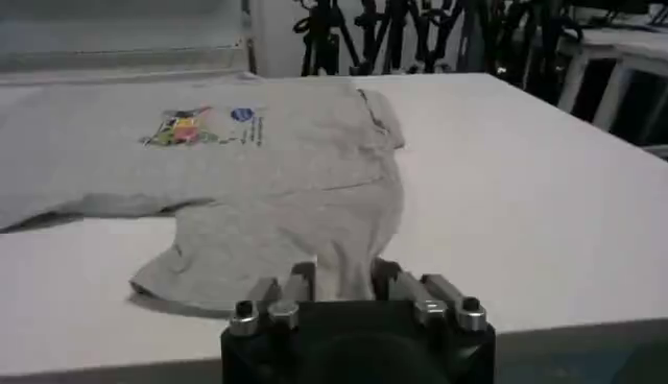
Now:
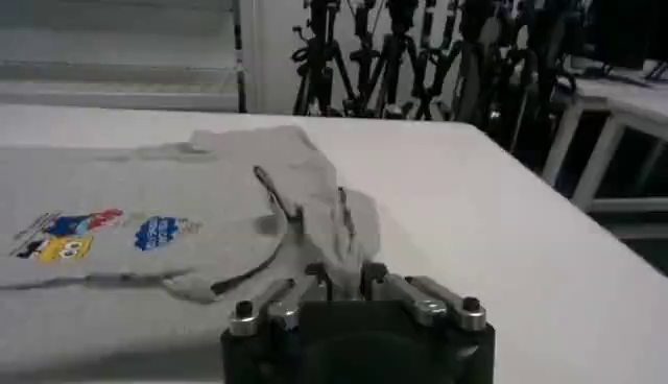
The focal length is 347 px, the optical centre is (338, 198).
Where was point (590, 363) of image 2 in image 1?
[640, 248]
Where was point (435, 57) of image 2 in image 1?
[437, 18]
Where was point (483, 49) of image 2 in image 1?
[487, 5]
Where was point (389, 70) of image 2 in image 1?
[393, 34]
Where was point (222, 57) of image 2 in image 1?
[224, 34]
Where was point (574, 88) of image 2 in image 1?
[580, 37]
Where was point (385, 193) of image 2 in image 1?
[419, 134]
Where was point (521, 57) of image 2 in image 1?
[524, 12]
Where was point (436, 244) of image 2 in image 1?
[478, 170]
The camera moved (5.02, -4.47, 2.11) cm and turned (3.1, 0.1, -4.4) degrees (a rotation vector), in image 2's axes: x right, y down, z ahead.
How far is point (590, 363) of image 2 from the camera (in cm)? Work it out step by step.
Match in image 1: (640, 248)
Lens distortion: small
With the camera's turn undone = (640, 248) rotated by (-3.1, -0.1, 4.4) degrees = (637, 291)
Disparity in y = 291 - 363 = -72 px
Pixels from centre = 291 - 198 = 93 px
Depth = (focal length · move down - pixels from centre · move ahead) / disparity = (347 · (-4.47) - 93 · 2.11) / (-72) = (-1551.09 - 196.23) / (-72) = -1747.32 / (-72) = 24.3 cm
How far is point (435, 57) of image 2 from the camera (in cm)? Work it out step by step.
Match in image 1: (437, 18)
Lens distortion: small
With the camera's turn undone = (437, 18) rotated by (-3.1, -0.1, 4.4) degrees = (446, 49)
Disparity in x = 446 - 435 = 11 px
Pixels from centre = 446 - 338 = 108 px
Depth = (focal length · move right - pixels from centre · move ahead) / disparity = (347 · 5.02 - 108 · 2.11) / 11 = (1741.94 - 227.88) / 11 = 1514.06 / 11 = 137.6 cm
